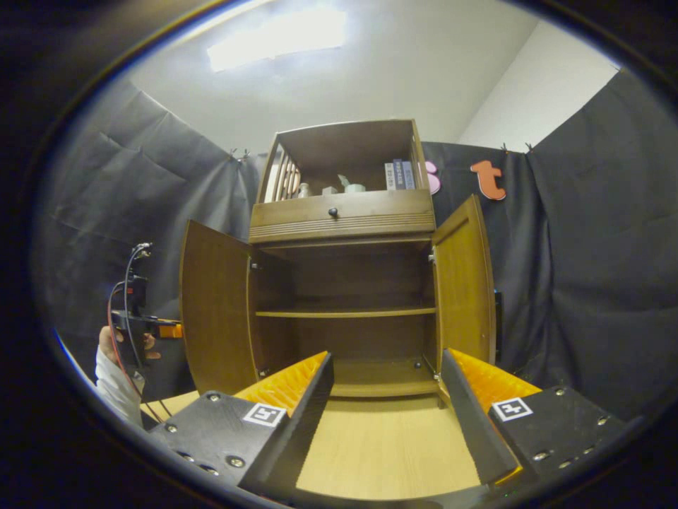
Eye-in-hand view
Order pixel column 246, row 187 and pixel column 556, row 370 by distance to the camera: which is closest? pixel column 556, row 370
delta depth pixel column 382, row 411 vs pixel column 479, row 319, in inches? Leave out the unit. 9.9
From the camera, how far is pixel column 236, row 266, in inches? Leave out the unit. 22.4
So how far away from us is pixel column 446, row 107 in this picture, in inches? Leave out the unit. 66.3
How far is pixel column 236, row 161 from where the picture was taken, in inches? Leave out the unit. 46.2
Between pixel column 382, row 411 and pixel column 479, row 319, what's the distance, in inches? Leave out the unit. 20.6
Measure how far pixel column 236, row 161 and pixel column 556, row 370 are from each other. Answer in inches. Leave out the unit. 86.2
